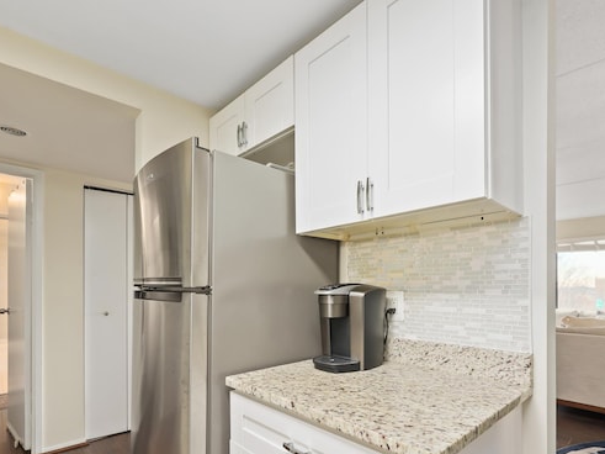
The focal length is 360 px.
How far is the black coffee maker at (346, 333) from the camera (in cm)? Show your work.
Endpoints: (351, 283), (351, 371)
Real span ≈ 35.1 cm
Span in the image = 371 − 283 = 88 px
Distance = focal length × real span ÷ span in the image = 360 × 35.1 ÷ 88 = 143.6 cm
